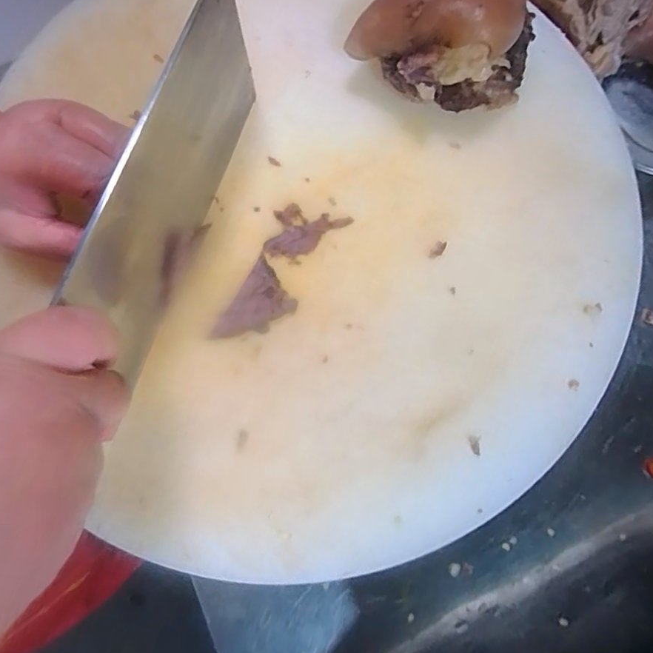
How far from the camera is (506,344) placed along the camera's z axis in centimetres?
22.4

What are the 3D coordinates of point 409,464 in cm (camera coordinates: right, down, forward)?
(3.8, 6.4, 21.5)

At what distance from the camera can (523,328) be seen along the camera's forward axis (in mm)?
225

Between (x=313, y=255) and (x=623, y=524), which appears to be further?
(x=623, y=524)

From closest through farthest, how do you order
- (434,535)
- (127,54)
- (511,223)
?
(434,535) < (511,223) < (127,54)

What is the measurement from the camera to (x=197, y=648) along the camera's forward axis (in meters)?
1.151

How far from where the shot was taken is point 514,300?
22.8 centimetres

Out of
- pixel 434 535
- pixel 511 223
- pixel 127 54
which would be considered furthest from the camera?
pixel 127 54

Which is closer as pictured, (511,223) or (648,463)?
(511,223)

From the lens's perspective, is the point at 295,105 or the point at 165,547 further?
the point at 295,105

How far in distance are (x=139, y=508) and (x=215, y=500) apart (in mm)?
37

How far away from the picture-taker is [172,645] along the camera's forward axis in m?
1.159

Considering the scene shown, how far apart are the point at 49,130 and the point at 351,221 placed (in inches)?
5.66

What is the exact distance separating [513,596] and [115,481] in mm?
235

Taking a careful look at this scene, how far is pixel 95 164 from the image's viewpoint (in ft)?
0.582

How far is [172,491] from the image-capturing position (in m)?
0.216

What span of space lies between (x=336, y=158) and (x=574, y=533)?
10.37 inches

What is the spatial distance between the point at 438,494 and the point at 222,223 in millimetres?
174

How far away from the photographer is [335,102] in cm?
25.3

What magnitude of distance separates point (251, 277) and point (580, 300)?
166 mm

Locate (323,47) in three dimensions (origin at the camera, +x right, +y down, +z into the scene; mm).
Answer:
(-2, -168, 256)

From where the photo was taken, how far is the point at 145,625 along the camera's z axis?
1.184 meters

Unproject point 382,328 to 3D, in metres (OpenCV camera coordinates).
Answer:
(0.028, 0.000, 0.227)
